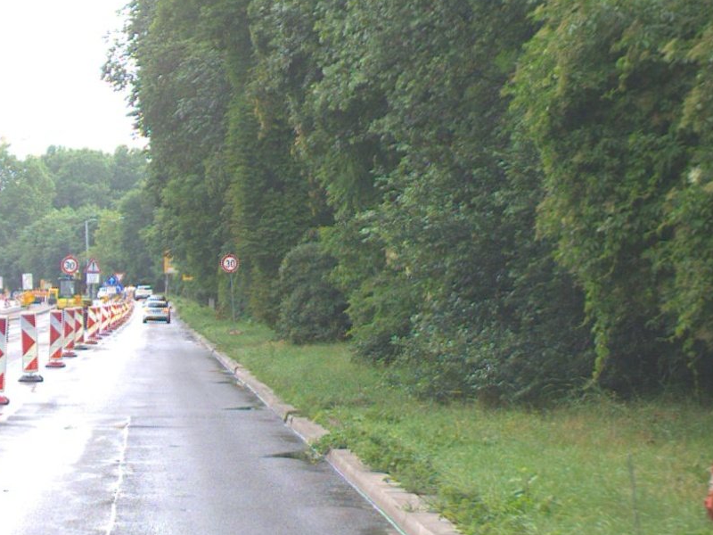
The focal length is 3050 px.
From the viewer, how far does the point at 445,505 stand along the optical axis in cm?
2039

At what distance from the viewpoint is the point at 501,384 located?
1355 inches

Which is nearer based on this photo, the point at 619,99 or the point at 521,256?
the point at 619,99

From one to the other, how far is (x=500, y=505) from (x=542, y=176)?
14.3 metres

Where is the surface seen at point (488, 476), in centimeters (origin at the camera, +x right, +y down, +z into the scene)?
(91, 143, 2109)

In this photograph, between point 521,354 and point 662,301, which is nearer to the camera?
point 662,301

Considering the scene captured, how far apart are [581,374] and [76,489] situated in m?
10.5

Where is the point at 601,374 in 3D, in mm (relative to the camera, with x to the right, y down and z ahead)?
(2623, 1137, 32928)

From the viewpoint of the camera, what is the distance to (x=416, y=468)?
24159 millimetres

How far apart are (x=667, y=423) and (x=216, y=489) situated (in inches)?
249

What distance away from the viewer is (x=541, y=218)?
33.2 metres

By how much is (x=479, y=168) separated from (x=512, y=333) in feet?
7.99

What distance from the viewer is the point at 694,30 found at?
26.2m

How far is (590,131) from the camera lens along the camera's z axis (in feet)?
86.9

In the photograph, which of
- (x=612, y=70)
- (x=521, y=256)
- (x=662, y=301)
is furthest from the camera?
(x=521, y=256)

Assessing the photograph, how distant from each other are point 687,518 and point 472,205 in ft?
52.9

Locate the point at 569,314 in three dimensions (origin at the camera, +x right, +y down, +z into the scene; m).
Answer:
(2.31, 0.50, 33.48)

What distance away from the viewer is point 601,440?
26571 mm

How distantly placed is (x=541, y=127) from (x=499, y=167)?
1.62 metres

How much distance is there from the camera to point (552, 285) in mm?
35435

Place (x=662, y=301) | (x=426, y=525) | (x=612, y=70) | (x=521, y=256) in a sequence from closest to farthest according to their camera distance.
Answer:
(x=426, y=525) < (x=612, y=70) < (x=662, y=301) < (x=521, y=256)

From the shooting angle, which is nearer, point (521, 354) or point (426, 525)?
point (426, 525)

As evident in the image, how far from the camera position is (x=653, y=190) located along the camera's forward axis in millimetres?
26086
